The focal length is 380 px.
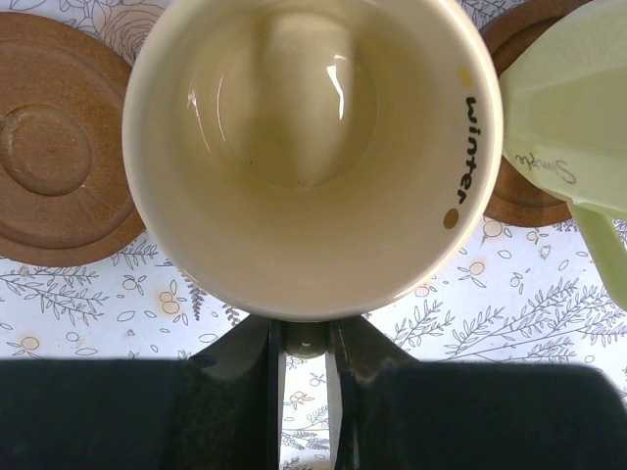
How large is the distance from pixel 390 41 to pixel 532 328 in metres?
0.202

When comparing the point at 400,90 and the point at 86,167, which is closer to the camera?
the point at 400,90

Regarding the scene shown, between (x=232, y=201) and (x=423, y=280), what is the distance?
6.3 centimetres

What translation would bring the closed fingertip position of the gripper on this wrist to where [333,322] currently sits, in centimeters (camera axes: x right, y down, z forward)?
(0.8, 0.3, -4.9)

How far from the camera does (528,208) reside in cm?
19.7

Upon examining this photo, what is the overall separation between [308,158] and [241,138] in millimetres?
24

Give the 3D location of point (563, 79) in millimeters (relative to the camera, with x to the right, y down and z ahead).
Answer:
(81, -52, 123)

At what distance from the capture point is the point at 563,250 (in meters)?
0.218

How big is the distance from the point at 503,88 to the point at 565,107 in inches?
1.76

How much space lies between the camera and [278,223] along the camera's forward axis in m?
0.120

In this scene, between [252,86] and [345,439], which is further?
[252,86]

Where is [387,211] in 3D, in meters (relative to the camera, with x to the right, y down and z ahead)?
(0.020, -0.008, 0.109)

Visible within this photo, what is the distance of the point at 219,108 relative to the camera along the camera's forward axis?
124 mm

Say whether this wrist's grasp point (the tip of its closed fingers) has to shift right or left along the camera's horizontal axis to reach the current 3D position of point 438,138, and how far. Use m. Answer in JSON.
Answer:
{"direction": "right", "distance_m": 0.035}

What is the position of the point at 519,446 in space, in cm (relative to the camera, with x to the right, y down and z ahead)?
(1.6, 1.7, 3.0)

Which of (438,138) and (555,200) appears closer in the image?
(438,138)

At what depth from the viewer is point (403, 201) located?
106 mm

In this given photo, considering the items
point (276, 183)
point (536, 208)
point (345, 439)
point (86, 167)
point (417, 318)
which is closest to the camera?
point (345, 439)

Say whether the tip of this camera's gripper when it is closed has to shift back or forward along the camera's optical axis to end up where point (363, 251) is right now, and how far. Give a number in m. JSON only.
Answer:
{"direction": "back", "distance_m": 0.047}

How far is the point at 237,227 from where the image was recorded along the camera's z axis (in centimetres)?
11.0

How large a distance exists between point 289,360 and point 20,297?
0.481 ft

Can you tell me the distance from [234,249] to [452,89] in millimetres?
66

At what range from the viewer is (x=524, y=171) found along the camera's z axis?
16.0 cm

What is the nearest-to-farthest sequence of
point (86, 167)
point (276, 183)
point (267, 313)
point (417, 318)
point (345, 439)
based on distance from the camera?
point (345, 439), point (267, 313), point (276, 183), point (86, 167), point (417, 318)

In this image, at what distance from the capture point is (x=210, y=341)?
21.4 centimetres

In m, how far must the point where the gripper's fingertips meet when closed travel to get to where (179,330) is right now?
0.099

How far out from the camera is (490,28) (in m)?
0.171
